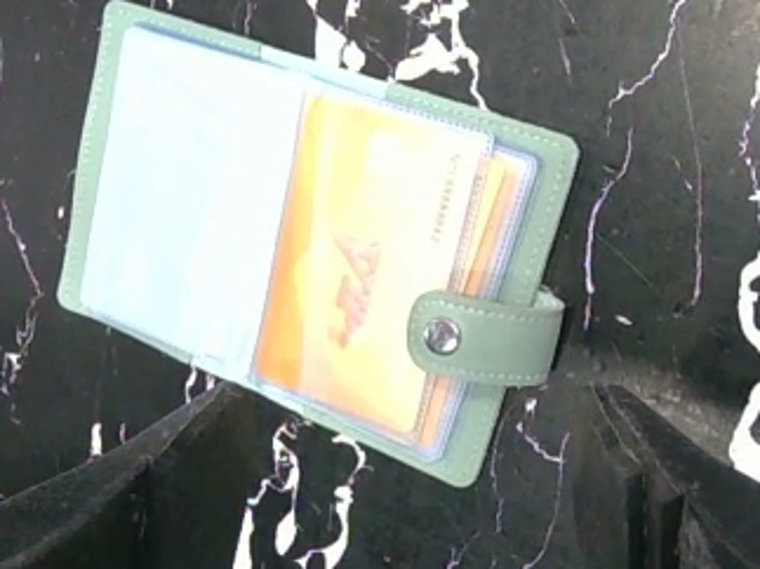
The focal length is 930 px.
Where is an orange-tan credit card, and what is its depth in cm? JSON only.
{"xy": [382, 175], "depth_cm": 25.7}
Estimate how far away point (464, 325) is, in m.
0.237
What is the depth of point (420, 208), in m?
0.254
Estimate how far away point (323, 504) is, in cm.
29.1
